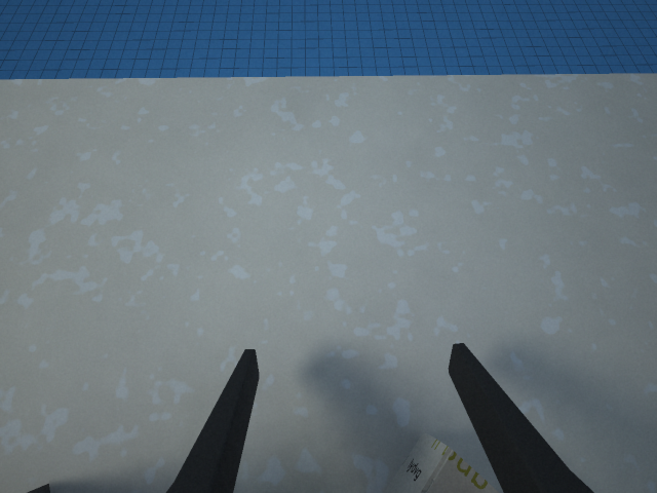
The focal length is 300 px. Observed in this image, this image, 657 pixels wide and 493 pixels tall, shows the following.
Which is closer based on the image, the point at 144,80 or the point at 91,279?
the point at 91,279

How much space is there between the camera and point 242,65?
1.214 meters

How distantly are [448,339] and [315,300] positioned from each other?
0.054 metres

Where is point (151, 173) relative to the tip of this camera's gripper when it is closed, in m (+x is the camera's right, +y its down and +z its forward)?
(-0.093, -0.072, 0.045)

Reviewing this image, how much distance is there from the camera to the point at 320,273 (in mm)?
127

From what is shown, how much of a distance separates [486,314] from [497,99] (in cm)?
12.1

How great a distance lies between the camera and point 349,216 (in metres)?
0.138

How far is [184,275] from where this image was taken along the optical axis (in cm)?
12.6

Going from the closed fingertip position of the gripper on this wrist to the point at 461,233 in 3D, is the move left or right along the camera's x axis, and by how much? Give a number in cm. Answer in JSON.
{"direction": "right", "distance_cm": 5.1}

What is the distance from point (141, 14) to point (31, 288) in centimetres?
172.1

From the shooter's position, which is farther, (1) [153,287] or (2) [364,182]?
(2) [364,182]

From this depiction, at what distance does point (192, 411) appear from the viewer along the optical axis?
107 mm

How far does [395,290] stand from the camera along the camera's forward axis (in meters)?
0.125

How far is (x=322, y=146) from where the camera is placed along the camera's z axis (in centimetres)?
15.2

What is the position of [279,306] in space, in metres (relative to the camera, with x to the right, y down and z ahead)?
(-0.020, 0.024, 0.122)

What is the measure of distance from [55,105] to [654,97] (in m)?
0.325

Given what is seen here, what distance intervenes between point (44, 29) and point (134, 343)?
1869 millimetres

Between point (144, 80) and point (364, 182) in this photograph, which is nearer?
point (364, 182)

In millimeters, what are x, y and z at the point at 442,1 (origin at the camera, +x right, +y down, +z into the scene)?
(525, -1123, 1391)

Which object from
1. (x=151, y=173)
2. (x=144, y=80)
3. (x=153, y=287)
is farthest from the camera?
(x=144, y=80)

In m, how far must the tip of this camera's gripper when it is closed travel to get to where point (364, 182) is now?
0.082

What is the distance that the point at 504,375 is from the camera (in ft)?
0.373

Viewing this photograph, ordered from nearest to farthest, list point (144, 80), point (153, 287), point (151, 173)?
1. point (153, 287)
2. point (151, 173)
3. point (144, 80)

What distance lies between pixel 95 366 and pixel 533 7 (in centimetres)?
198.8

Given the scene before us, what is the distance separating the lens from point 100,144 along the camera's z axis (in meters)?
0.150

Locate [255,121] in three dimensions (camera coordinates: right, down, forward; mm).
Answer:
(-38, -65, 157)
